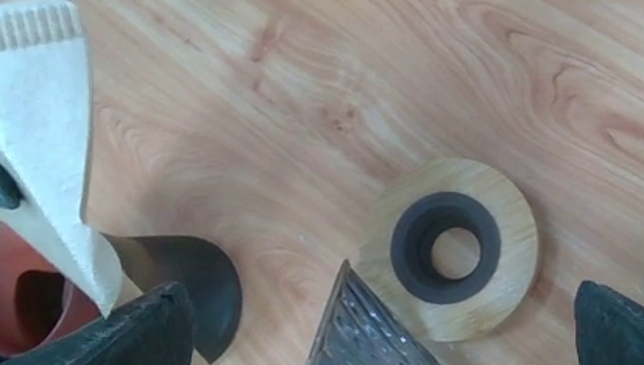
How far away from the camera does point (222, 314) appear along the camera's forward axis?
41.8 centimetres

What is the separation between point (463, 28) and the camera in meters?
0.41

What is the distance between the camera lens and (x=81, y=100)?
173 millimetres

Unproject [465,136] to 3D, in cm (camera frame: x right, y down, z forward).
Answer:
(8.5, -2.7, 39.1)

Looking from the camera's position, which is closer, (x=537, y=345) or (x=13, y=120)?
(x=13, y=120)

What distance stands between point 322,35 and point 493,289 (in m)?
0.21

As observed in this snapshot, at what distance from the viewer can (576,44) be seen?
373 millimetres

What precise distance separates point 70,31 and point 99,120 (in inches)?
14.94

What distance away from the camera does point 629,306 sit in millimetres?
117

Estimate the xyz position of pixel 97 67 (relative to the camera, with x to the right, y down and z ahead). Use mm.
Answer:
(-175, -89, 550)

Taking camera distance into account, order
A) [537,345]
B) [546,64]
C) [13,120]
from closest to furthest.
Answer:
[13,120] < [537,345] < [546,64]

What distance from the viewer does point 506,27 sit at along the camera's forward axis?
396mm

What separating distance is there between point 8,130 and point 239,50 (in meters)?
0.33

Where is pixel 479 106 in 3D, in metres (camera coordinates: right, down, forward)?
(0.094, -0.044, 0.391)

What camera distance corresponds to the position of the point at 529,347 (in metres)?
0.34

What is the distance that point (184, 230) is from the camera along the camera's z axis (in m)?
0.47

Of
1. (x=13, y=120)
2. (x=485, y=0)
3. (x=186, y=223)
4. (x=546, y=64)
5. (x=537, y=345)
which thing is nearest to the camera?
(x=13, y=120)

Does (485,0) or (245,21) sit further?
(245,21)

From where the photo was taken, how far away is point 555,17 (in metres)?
0.38

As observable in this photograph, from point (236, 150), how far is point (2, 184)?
0.30m

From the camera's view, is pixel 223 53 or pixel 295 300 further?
pixel 223 53

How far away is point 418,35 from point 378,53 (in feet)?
0.09

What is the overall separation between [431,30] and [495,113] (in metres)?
0.07
